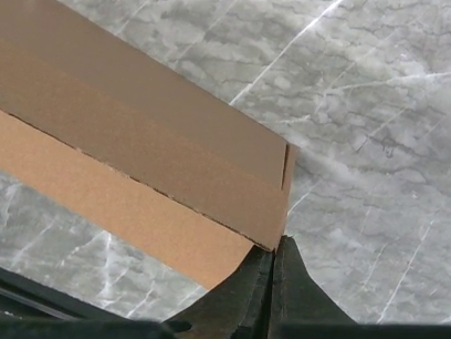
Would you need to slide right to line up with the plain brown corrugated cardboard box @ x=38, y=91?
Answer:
No.
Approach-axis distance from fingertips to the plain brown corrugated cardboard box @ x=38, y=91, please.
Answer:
The remaining forward travel before the fingers are even with the plain brown corrugated cardboard box @ x=38, y=91 is 4.2cm.
